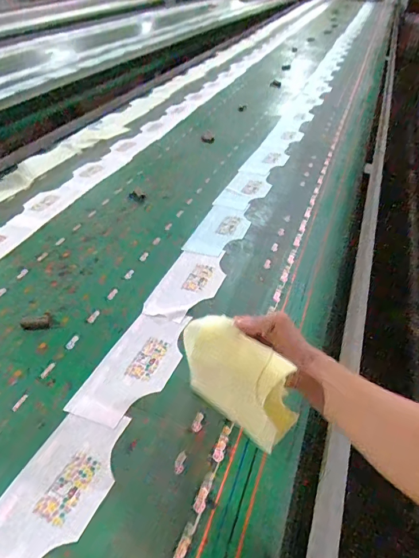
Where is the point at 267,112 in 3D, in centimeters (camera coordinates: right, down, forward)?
(25.0, -71.7, 172.3)

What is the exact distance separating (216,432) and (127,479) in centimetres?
15.1

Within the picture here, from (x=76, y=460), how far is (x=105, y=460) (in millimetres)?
45

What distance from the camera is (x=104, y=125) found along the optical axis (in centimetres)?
169.7

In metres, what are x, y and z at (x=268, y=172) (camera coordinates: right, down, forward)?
(0.203, -0.363, 1.372)

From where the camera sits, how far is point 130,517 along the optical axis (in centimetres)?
56.1

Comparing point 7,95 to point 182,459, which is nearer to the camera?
point 182,459

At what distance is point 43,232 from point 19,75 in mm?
1467

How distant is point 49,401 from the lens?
0.71m

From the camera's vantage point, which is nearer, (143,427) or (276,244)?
(143,427)

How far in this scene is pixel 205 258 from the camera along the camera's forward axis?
3.277ft

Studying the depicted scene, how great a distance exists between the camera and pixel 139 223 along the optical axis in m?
1.15

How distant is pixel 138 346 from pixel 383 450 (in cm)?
48.0

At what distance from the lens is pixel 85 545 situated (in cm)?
53.4

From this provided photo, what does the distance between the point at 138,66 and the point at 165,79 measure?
17.3 centimetres

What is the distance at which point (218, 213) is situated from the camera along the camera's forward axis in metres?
1.16

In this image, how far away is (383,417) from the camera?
46.3 cm

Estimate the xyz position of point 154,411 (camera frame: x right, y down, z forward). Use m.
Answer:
(-0.095, 0.228, 0.691)

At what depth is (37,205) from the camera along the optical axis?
1.20m

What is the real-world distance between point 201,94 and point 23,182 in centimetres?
98.4

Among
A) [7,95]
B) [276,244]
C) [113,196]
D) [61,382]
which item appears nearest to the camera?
[61,382]

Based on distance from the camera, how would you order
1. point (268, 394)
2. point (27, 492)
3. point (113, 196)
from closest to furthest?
point (268, 394), point (27, 492), point (113, 196)

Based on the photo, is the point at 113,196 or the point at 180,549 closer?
the point at 180,549
